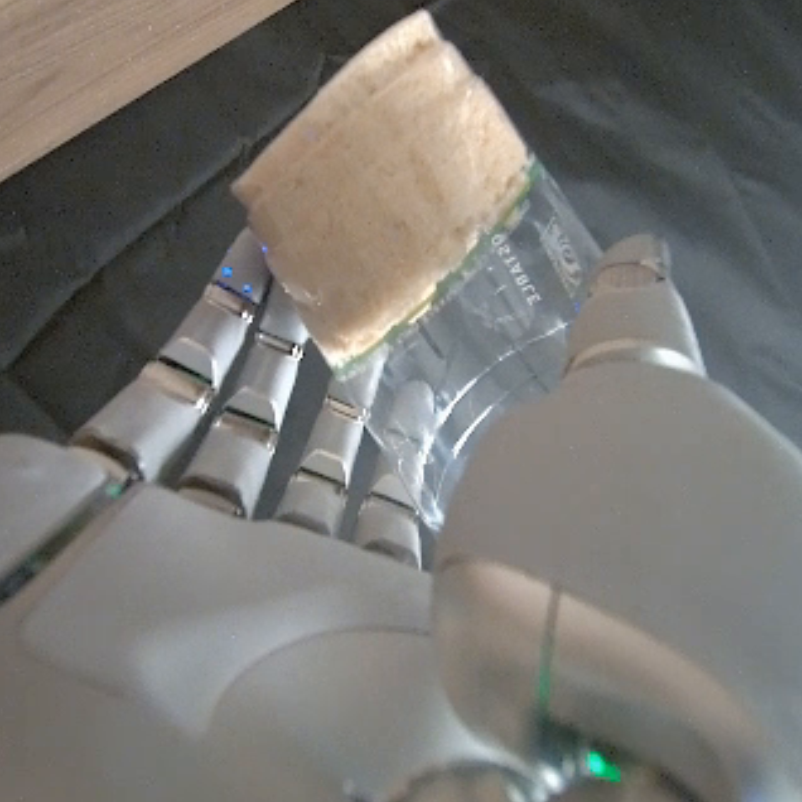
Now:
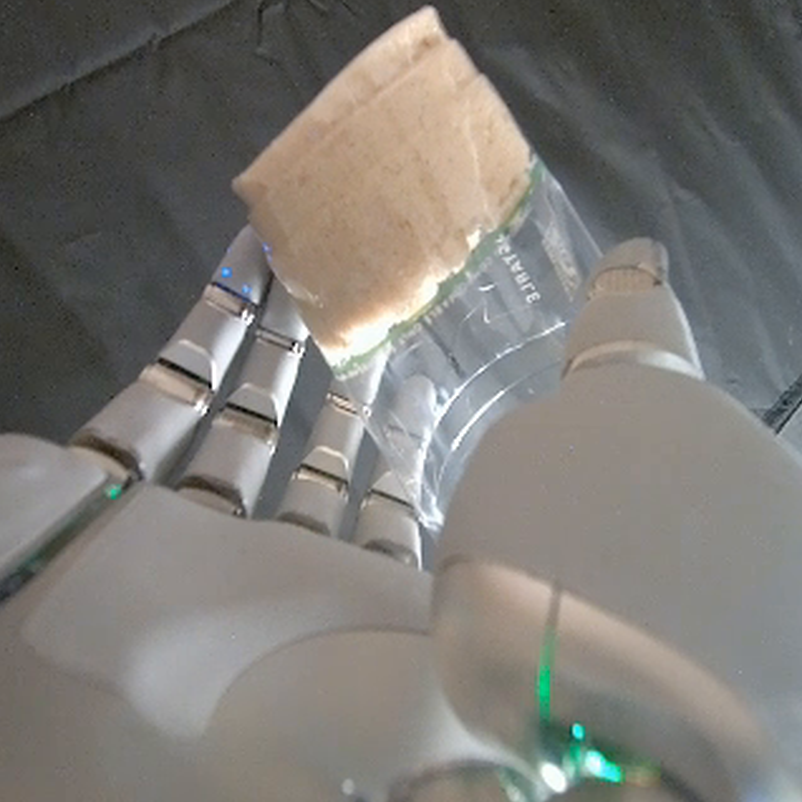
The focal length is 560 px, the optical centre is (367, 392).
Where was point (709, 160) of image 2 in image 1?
[769, 145]
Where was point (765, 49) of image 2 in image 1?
out of view
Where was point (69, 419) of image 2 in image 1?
hidden
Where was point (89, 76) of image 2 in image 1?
[195, 193]
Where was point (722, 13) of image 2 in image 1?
[758, 2]
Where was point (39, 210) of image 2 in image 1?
[166, 317]
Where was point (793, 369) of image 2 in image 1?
out of view
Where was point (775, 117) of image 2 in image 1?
out of view
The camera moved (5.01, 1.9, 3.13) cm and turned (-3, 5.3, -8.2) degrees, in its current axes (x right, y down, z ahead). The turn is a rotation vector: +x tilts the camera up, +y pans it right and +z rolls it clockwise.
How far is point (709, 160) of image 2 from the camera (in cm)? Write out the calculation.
Match in image 1: (769, 145)
Lens distortion: small, but non-square pixels can throw off triangulation
Estimated depth ≈ 78.9 cm
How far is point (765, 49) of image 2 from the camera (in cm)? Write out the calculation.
Match in image 1: out of view, so can't triangulate
Estimated depth ≈ 82.8 cm
